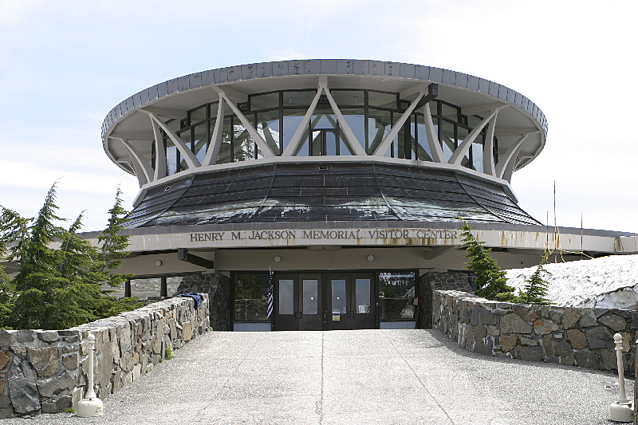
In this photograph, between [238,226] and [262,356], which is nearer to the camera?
[262,356]

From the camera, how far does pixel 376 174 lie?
2292 centimetres

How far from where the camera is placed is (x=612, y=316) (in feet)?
31.8

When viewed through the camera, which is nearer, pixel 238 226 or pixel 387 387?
pixel 387 387

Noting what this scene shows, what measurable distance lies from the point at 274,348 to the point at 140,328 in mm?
3068

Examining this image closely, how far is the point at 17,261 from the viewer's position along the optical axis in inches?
421

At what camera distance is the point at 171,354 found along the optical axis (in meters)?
11.4

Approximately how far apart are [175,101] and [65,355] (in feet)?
62.3

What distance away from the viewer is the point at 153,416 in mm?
7410

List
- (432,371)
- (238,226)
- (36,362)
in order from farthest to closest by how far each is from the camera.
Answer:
1. (238,226)
2. (432,371)
3. (36,362)

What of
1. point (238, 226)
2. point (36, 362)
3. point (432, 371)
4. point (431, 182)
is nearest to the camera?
point (36, 362)

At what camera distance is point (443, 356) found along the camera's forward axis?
11.0 m

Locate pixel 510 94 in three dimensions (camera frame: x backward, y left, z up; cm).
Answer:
(-2552, -746, 461)

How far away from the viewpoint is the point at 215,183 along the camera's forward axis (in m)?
23.7

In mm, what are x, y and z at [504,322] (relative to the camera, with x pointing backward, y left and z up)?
(-10844, -3076, -1826)

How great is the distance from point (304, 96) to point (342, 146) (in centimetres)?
240

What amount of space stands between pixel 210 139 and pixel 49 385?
18493 millimetres

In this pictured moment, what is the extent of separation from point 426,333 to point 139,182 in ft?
67.8

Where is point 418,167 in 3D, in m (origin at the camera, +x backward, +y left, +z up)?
(-24.14, -3.67, 1.68)

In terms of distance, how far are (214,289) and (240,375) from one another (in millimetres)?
11394

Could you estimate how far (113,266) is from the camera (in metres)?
12.8

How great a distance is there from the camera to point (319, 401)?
7926mm

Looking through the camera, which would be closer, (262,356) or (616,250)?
(262,356)
